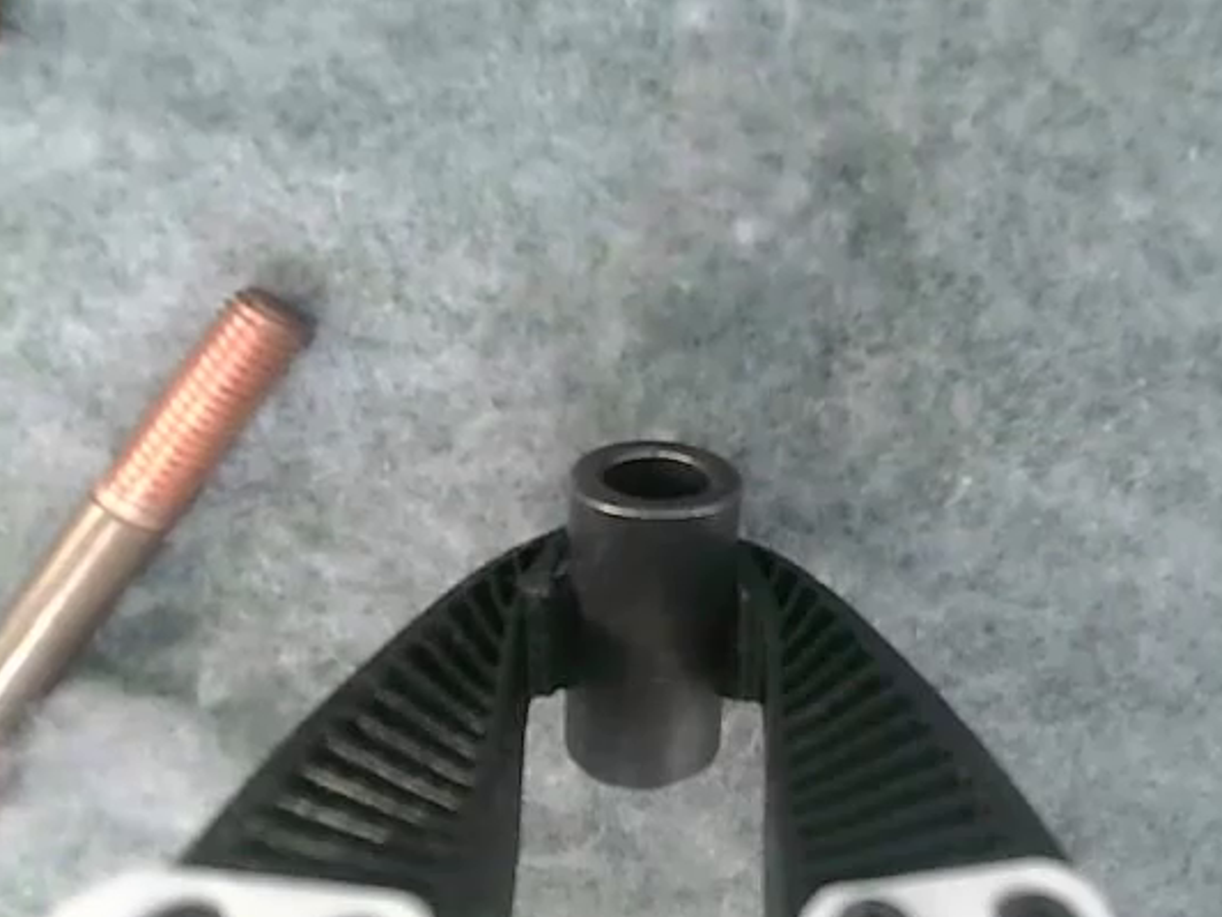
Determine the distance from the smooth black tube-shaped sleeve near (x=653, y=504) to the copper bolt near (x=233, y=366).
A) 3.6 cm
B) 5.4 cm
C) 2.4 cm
B)
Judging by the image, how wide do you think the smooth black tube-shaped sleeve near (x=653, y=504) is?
1.6 cm
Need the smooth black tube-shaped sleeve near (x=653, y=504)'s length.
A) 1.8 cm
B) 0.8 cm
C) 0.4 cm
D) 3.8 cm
D)
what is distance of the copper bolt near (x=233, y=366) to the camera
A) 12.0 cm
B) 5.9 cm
A)
